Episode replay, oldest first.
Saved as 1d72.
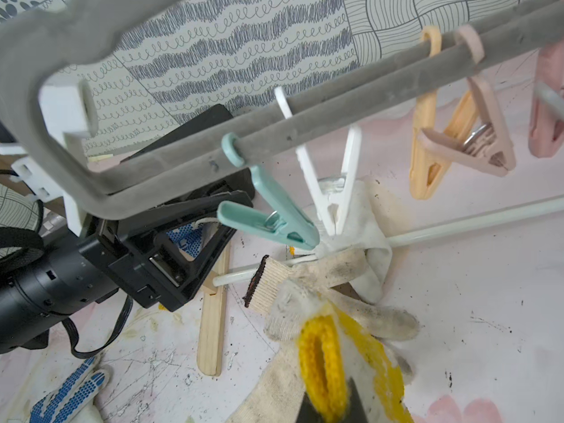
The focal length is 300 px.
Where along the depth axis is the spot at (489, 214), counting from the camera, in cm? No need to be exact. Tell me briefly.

Looks like 32cm.

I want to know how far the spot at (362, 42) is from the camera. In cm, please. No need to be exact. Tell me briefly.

49cm.

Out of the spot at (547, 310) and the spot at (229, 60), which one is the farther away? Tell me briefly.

The spot at (229, 60).

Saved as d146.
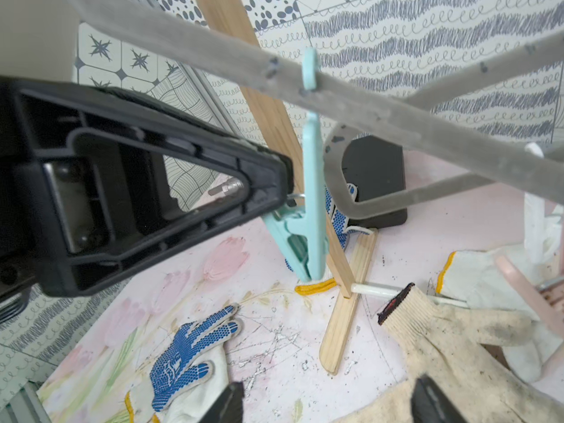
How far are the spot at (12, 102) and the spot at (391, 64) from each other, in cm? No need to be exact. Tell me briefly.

About 56cm, straight-line.

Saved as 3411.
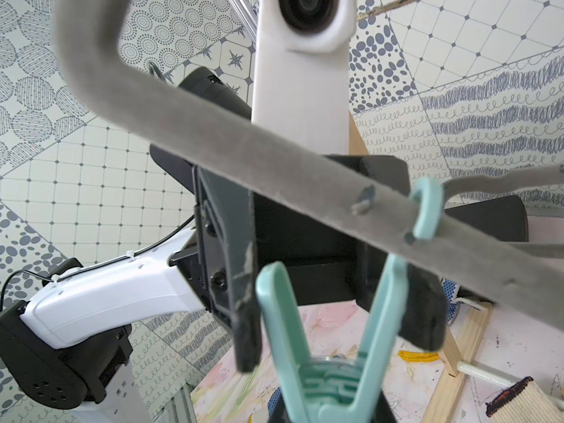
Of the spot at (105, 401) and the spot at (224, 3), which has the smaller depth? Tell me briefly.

The closer one is the spot at (105, 401).

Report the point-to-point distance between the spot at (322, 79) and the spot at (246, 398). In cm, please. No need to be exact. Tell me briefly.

About 69cm.

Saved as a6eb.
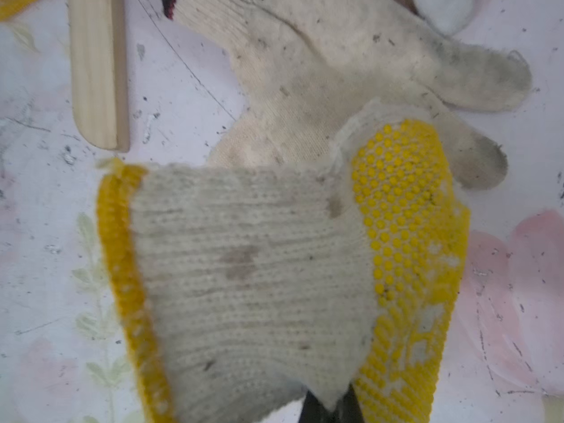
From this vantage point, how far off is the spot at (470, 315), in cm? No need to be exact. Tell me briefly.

Roughly 16cm from the viewpoint.

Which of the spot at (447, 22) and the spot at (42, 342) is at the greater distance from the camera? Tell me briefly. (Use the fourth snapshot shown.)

It would be the spot at (42, 342).

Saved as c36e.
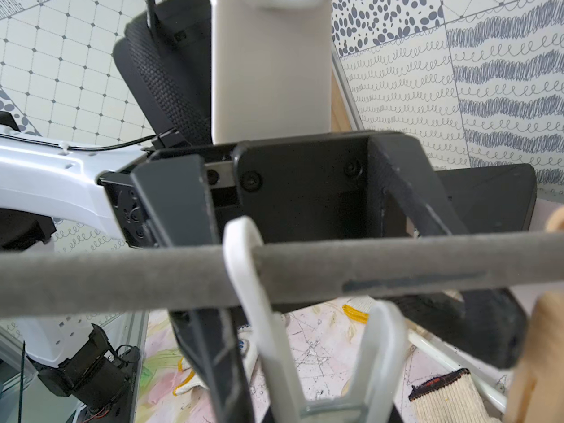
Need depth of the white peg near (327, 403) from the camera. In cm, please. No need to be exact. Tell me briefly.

About 7cm.

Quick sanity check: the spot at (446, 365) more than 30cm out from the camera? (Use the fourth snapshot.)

nope

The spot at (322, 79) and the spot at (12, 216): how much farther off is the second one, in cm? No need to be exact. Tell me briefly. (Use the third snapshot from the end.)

Something like 57cm.

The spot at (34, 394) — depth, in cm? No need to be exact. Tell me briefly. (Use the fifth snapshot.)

The spot at (34, 394) sits about 70cm away.

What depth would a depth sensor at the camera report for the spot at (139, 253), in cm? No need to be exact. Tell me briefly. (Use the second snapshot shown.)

Estimated at 12cm.

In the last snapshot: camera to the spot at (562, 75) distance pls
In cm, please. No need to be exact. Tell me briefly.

The camera is 35cm from the spot at (562, 75).

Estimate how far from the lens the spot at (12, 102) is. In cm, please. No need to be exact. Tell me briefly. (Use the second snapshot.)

The spot at (12, 102) sits about 10cm away.

